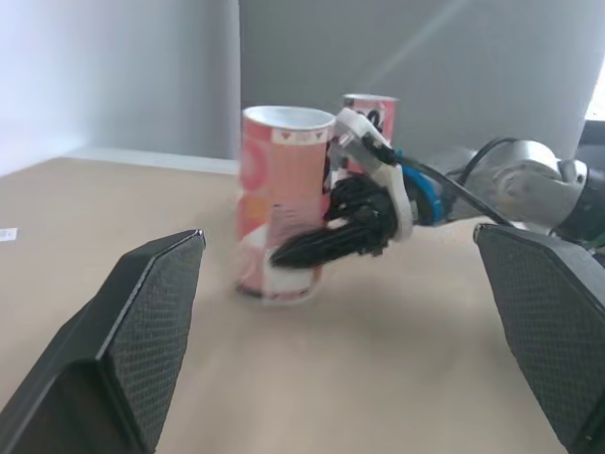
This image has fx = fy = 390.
The depth of the spot at (283, 24) exceeds that of the spot at (377, 147) by 22.6 inches.
The real-world distance between the spot at (375, 243) and the spot at (317, 198) is approximately 2.3 inches.
Taking the spot at (498, 302) as the reference, the spot at (501, 201) is farther away by 9.1 inches.
The spot at (375, 243) appears at a camera distance of 12.2 inches.
The spot at (501, 201) lies at a distance from the spot at (283, 24) of about 28.6 inches.
The vector from the spot at (498, 302) to the spot at (377, 147) has a length of 8.6 inches.
